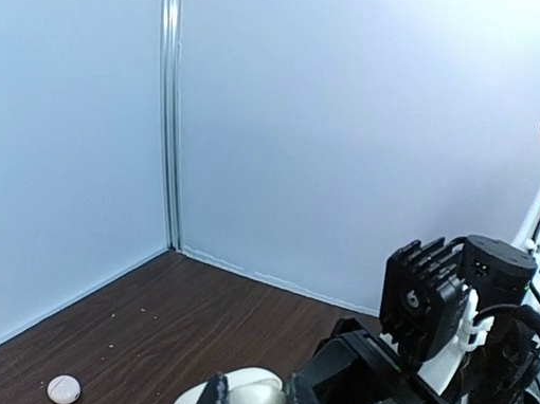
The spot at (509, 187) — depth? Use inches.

approx. 20.9 inches

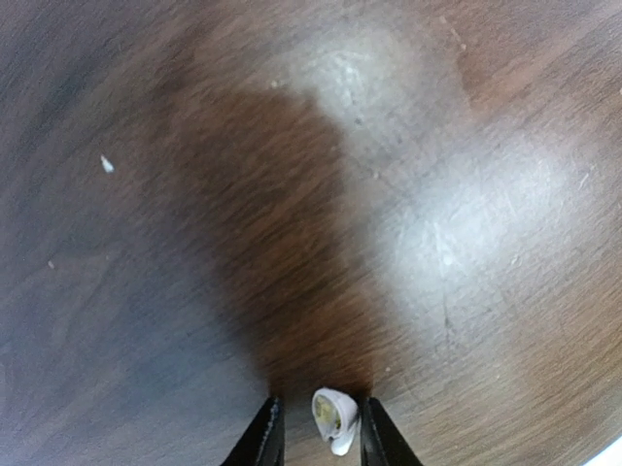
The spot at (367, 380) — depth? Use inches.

approx. 3.6 inches

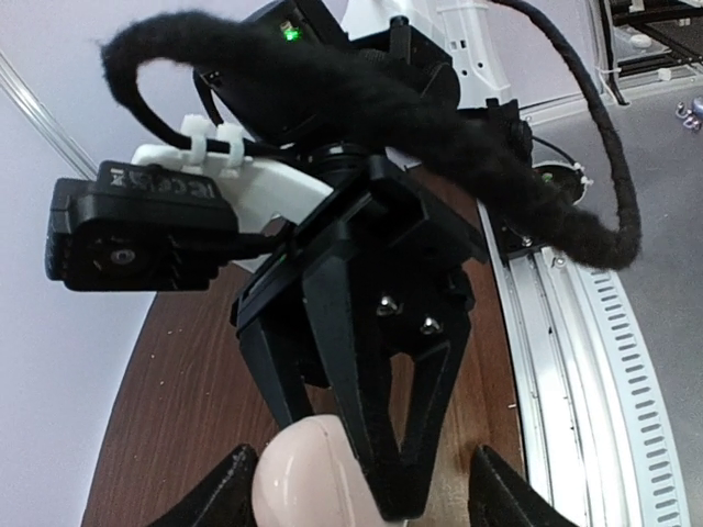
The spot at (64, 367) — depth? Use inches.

approx. 21.0 inches

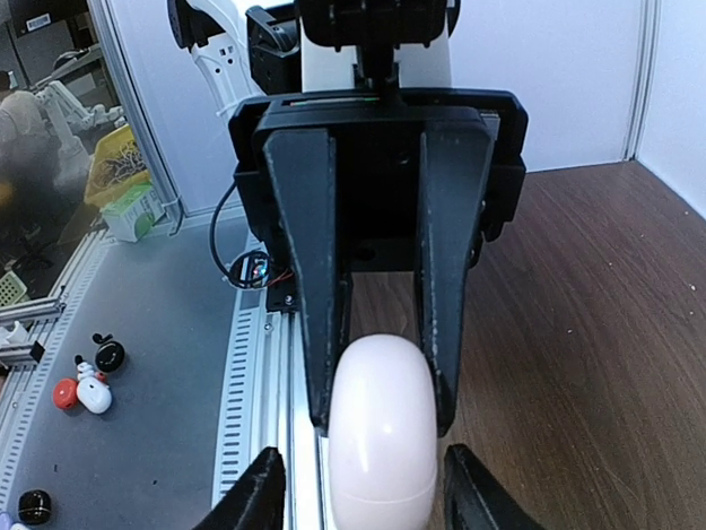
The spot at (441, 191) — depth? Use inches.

approx. 3.6 inches

